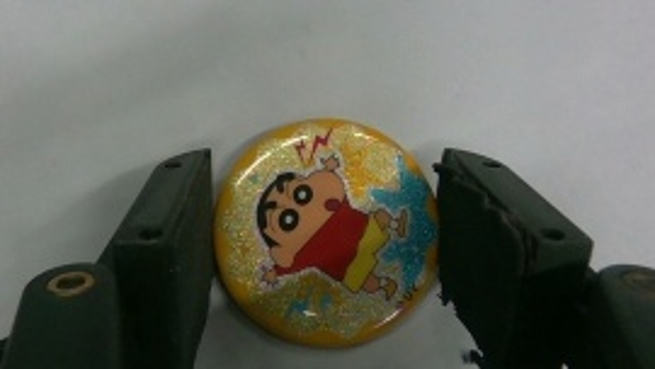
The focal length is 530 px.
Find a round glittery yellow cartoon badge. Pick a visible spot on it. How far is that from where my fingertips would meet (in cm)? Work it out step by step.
Where the fingertips would meet: pixel (321, 210), depth: about 11.4 cm
Round glittery yellow cartoon badge: pixel (328, 207), depth: about 8.8 cm
Ahead = object depth - fingertip depth = 8.8 - 11.4 = -2.6 cm
Right of the fingertips: about -0.1 cm
Down from the fingertips: about -0.2 cm
Total distance = sqrt(ahead^2 + right^2 + down^2) = sqrt((-2.6)^2 + (-0.1)^2 + (-0.2)^2) = 2.6 cm
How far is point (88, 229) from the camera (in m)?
0.11
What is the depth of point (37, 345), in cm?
5.7
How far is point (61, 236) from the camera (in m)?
0.11
